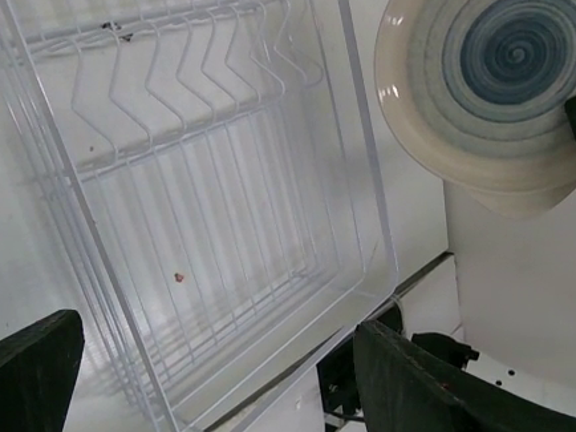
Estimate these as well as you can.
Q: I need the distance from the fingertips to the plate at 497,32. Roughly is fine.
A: About 317 millimeters straight-line.
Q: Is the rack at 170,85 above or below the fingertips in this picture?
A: In the picture, the rack at 170,85 is above the fingertips.
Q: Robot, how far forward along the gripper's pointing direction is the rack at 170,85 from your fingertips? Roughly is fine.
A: 344 millimeters more.
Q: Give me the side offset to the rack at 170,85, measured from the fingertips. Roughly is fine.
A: 57 millimeters to the left, approximately.
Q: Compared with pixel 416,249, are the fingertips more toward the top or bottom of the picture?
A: The fingertips are closer to the bottom edge than pixel 416,249.
